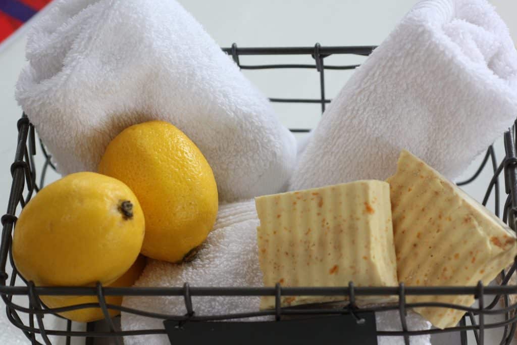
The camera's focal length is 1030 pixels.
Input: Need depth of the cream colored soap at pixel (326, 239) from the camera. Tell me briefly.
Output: Somewhere near 51.0 cm.
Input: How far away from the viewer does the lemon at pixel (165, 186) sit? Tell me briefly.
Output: 52.9 cm or so.
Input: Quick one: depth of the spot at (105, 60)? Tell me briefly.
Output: Around 56.1 cm.
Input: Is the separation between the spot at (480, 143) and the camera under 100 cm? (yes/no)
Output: yes
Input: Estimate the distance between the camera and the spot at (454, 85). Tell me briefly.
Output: Somewhere near 53.6 cm.
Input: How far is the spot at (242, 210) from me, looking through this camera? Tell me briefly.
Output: 58.8 cm or so.
